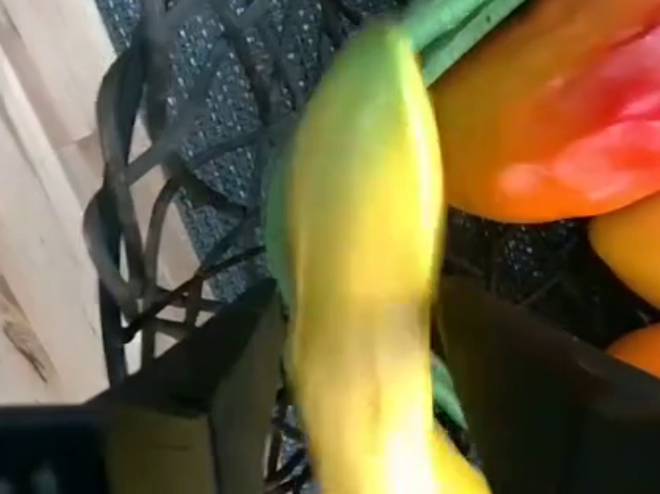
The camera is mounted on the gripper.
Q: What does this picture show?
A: A dark gripper is around a yellow banana-like item, with a shiny orange and red item and other produce-like things nearby in what looks like a black woven basket on a wooden surface.
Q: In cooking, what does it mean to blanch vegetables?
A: Boil them briefly, then cool them quickly in ice water.
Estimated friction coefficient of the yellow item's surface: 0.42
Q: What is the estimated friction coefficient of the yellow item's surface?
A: The estimated friction coefficient of the yellow item's surface is 0.42.
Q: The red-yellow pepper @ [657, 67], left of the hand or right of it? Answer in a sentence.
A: The red-yellow pepper @ [657, 67] is positioned to the gripper's right.
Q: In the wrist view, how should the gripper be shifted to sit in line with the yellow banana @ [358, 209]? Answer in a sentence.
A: The end effector points straight at the yellow banana @ [358, 209] after shifting 0.1 inches left and 0.8 inches up.
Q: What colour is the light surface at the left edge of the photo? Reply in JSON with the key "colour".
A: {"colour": "light brown"}
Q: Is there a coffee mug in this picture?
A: No, there isn't.
